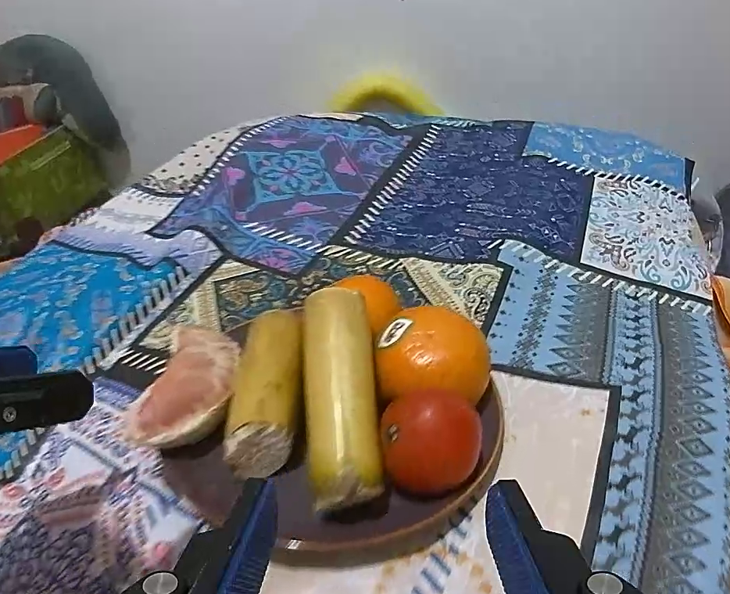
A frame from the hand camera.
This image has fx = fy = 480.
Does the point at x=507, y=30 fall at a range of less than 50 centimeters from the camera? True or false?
False
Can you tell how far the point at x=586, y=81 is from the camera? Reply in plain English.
It's 110.1 centimeters away.
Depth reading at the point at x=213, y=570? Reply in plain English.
The camera is 7.5 centimeters from the point at x=213, y=570.
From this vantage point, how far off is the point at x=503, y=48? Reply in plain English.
111.2 centimeters, roughly.
